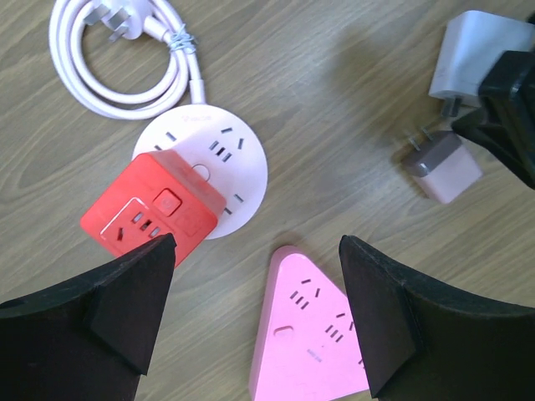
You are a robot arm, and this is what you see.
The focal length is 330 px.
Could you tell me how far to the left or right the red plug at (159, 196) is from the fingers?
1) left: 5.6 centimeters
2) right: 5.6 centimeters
1
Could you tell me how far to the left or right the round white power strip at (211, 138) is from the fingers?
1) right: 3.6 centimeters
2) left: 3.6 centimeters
2
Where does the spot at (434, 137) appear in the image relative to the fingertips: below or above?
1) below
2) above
2
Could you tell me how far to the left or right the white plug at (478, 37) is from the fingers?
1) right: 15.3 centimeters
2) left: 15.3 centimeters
1
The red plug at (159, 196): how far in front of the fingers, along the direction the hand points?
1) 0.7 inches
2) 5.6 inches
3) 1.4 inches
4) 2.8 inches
3
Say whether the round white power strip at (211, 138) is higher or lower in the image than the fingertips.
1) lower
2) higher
2
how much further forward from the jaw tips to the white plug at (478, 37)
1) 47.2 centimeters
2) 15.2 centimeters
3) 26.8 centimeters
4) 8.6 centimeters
2
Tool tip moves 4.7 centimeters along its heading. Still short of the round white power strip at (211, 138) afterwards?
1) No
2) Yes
2
